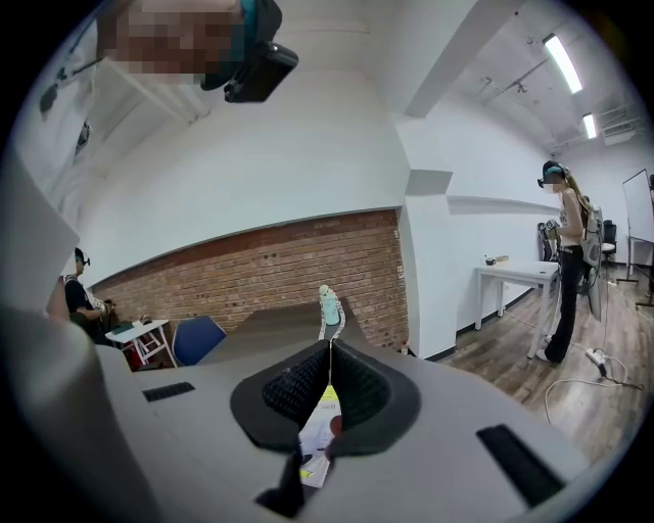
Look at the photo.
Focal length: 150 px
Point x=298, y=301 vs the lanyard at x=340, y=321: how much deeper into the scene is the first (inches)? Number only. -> 18.5
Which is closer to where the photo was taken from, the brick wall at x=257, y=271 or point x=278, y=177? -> point x=278, y=177
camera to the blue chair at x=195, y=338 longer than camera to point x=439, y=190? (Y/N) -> N
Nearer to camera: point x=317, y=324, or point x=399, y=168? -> point x=317, y=324
